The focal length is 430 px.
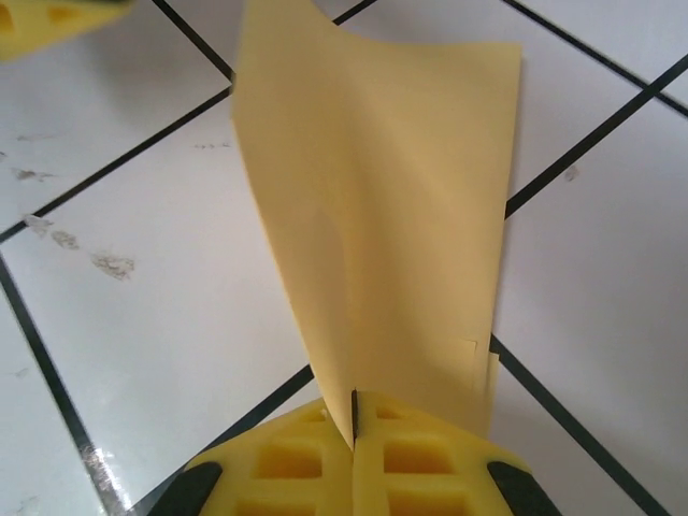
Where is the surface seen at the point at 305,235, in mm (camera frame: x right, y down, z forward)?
(-11, -8, 126)

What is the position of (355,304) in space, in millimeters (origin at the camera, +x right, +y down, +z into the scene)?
(3, 12, 118)

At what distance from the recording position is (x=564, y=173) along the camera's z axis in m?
0.13

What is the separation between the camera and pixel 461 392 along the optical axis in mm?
107

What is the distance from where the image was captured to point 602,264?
0.12 metres

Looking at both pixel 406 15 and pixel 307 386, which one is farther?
pixel 406 15

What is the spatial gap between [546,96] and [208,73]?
0.402ft

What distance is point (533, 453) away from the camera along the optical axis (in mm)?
101

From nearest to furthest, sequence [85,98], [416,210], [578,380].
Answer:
[578,380], [416,210], [85,98]

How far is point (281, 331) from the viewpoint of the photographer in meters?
0.12

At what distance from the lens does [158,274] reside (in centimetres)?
12.9

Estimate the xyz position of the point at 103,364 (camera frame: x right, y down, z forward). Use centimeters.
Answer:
(-6.8, 2.9, 12.0)

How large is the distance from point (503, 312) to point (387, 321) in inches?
1.25

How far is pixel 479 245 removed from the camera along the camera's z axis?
0.12 m

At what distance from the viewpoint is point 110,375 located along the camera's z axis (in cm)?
11.8

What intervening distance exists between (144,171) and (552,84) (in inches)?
5.61

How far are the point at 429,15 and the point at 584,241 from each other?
0.10m

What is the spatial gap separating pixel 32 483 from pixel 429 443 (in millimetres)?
106

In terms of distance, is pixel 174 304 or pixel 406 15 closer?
pixel 174 304

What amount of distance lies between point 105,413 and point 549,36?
19.0 cm

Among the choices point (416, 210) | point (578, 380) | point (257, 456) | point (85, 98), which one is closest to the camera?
point (257, 456)

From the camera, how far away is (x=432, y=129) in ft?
0.45
